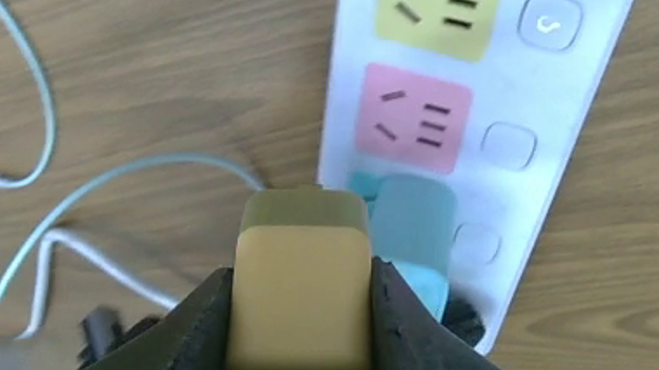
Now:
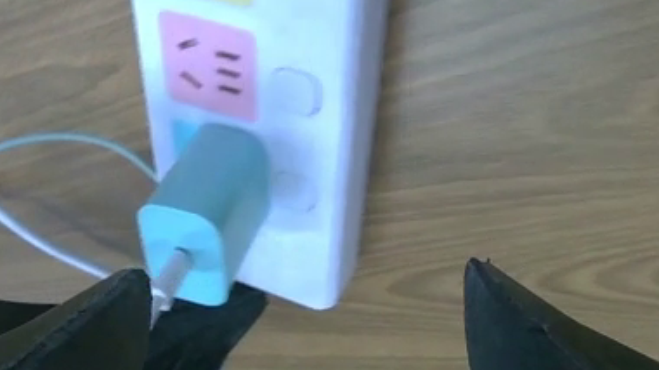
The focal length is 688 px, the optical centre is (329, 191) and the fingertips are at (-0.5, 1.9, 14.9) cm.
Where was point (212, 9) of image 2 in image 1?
[431, 63]
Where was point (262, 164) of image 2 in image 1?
[452, 216]
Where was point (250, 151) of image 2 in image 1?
[447, 204]
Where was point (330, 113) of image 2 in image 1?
[543, 168]
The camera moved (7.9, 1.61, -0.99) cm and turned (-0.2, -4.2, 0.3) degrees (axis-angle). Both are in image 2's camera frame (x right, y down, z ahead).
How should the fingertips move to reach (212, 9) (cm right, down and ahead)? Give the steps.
Same point in image 1: (431, 63)
Lens distortion: small
Without the rotation = (431, 63) rotated by (0.2, 4.2, -0.3) degrees = (483, 58)
Shift in x = 483 − 212 = 271 px
Pixels from centre = 483 − 329 = 154 px
Depth = (focal length × move right − pixels from centre × move ahead) ÷ shift = (688 × 7.9 − 154 × (-0.99)) ÷ 271 = (5435.2 − (-152.46)) ÷ 271 = 5587.66 ÷ 271 = 20.6 cm
Right of the camera = (x − centre x) × depth ÷ focal length = (212 − 329) × 20.6 ÷ 688 = -3.5 cm
Down from the camera = (y − centre y) × depth ÷ focal length = (9 − 191) × 20.6 ÷ 688 = -5.4 cm
Offset = (right, down, depth) − fingertips = (-3.5, -5.4, 20.6) − (-0.5, 1.9, 14.9) = (-3.0, -7.3, 5.7) cm
If I closed now, would that point be between the fingertips? no
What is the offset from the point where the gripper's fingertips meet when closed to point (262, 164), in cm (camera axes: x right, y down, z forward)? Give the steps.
Same point in image 1: (452, 216)
Lens distortion: small
Without the rotation = (452, 216) rotated by (0.2, 4.2, -0.3) degrees = (505, 213)
Shift in x = 505 − 262 = 243 px
Pixels from centre = 505 − 329 = 176 px
Depth = (focal length × move right − pixels from centre × move ahead) ÷ shift = (688 × 7.9 − 176 × (-0.99)) ÷ 243 = (5435.2 − (-174.24)) ÷ 243 = 5609.44 ÷ 243 = 23.1 cm
Right of the camera = (x − centre x) × depth ÷ focal length = (262 − 329) × 23.1 ÷ 688 = -2.2 cm
Down from the camera = (y − centre y) × depth ÷ focal length = (164 − 191) × 23.1 ÷ 688 = -0.9 cm
Offset = (right, down, depth) − fingertips = (-2.2, -0.9, 23.1) − (-0.5, 1.9, 14.9) = (-1.7, -2.8, 8.2) cm
If I closed now, would that point be between the fingertips? no
